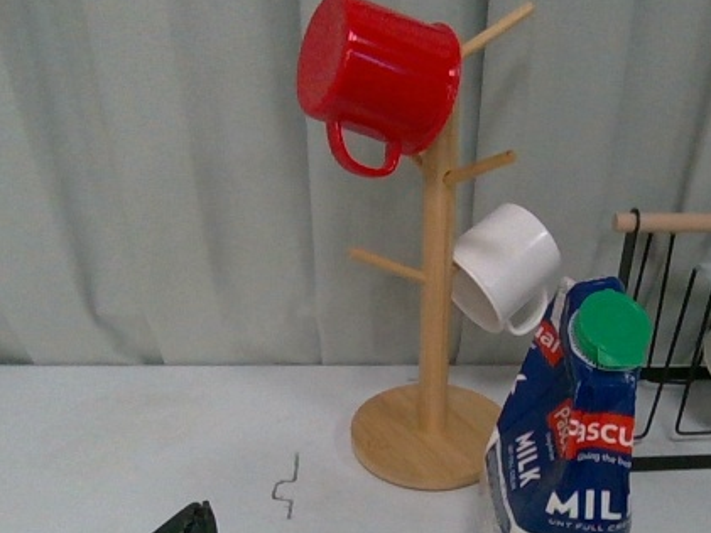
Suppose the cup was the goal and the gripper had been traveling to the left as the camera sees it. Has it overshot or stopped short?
Overshot
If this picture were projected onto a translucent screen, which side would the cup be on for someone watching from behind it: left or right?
Left
